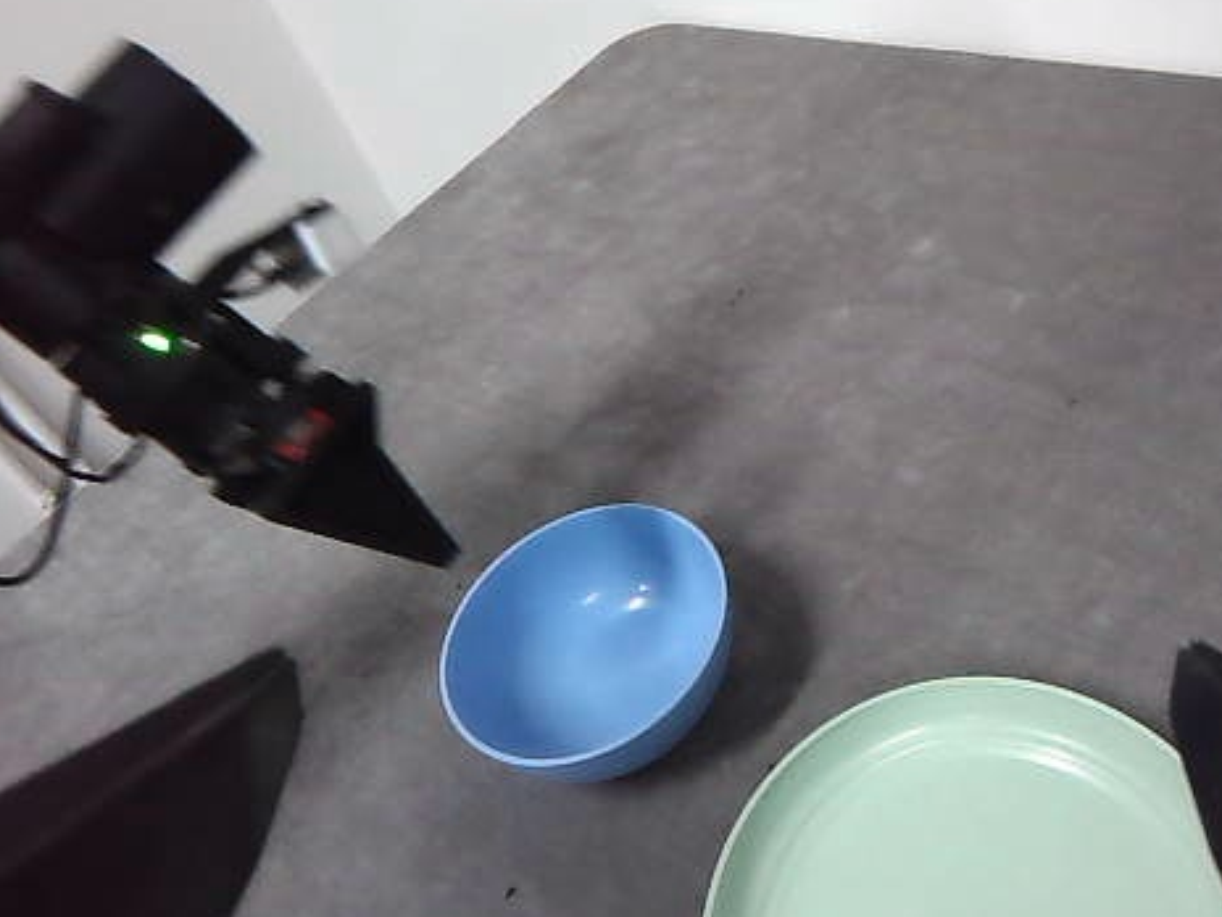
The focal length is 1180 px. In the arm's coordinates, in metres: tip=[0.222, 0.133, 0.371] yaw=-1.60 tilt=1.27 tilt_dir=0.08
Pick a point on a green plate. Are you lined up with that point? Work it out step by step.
Green plate: at (973, 857)
Where the gripper would land, going straight down: below the image
Offset right in the image ≈ -0.015 m
Offset up in the image ≈ 0.162 m
Image right, in the arm's axes = (cos(yaw), sin(yaw)) = (cos(-1.60), sin(-1.60)) = (-0.029, -1.000)
Image up, in the arm's axes = (-sin(yaw), cos(yaw)) = (1.000, -0.029)
Move = offset right × image right + offset up × image up = -0.015 × (-0.029, -1.000) + 0.162 × (1.000, -0.029) = (0.162, 0.010) m
New position = tip + move = (0.222, 0.133) + (0.162, 0.010) = (0.384, 0.143) m
Distance to move = √(0.162² + 0.010²) = 0.162 m
Lined up (within 0.02 m)? 0.162 ≥ 0.02, so no
